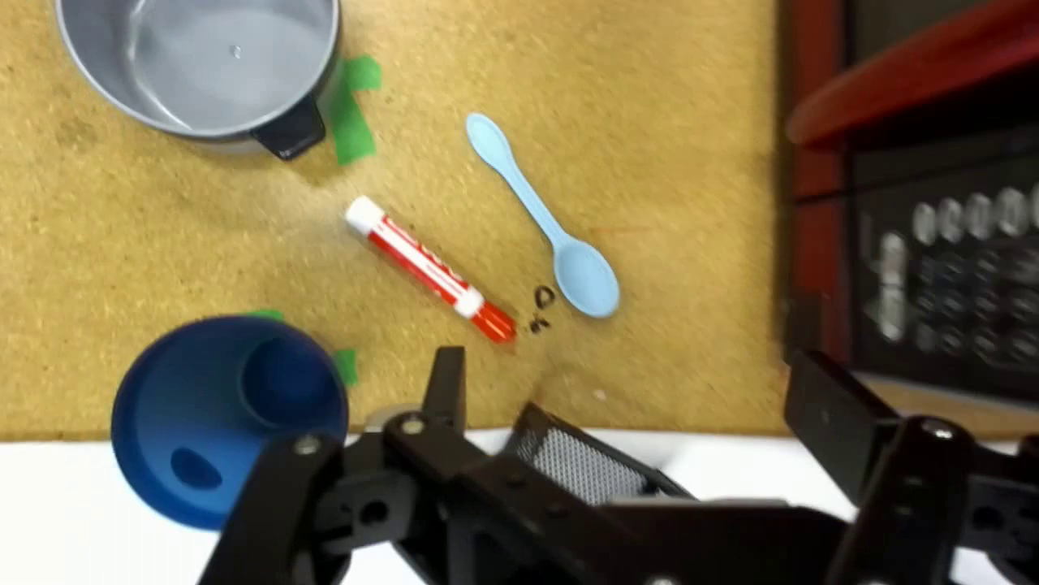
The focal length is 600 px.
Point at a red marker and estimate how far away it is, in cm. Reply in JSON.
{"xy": [430, 272], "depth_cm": 34.9}
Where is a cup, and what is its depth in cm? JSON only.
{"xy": [231, 406], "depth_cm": 32.2}
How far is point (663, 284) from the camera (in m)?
0.386
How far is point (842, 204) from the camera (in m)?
0.325
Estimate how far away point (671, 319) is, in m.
0.387
